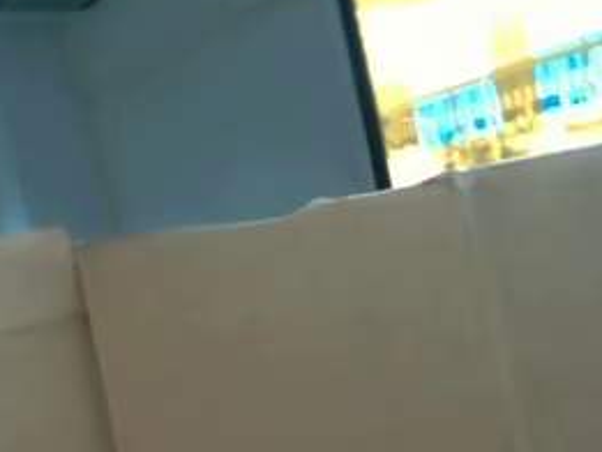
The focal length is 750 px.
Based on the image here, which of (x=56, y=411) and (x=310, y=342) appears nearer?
(x=310, y=342)

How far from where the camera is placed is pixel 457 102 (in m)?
3.121

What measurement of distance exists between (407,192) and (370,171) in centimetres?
260.6

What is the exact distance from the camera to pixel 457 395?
2.003 ft

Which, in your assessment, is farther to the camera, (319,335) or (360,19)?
(360,19)

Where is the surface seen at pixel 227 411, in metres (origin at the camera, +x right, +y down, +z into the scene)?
(-0.085, 0.213, 0.842)

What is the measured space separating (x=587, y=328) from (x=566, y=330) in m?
0.016

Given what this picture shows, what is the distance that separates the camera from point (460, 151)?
314.3 centimetres

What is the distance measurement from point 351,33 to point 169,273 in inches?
96.73

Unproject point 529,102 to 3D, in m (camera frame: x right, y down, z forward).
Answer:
(0.871, -0.468, 2.941)

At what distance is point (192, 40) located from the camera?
3.789m

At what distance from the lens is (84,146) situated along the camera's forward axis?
14.849ft

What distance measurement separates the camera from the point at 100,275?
101.3 centimetres

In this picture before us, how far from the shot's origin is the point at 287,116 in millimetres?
3460

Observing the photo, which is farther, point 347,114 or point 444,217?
point 347,114

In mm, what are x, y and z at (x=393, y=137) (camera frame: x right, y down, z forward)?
(400, -383, 3331)

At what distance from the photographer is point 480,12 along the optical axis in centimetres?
300.3

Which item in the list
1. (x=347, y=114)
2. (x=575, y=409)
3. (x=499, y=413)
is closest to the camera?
(x=575, y=409)

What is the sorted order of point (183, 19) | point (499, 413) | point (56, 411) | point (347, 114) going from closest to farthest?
point (499, 413), point (56, 411), point (347, 114), point (183, 19)

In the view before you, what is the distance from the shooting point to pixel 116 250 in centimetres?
97.4

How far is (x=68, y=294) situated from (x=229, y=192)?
102.90 inches

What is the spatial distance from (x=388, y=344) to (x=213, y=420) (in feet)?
0.985

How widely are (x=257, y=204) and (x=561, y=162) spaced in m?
3.182
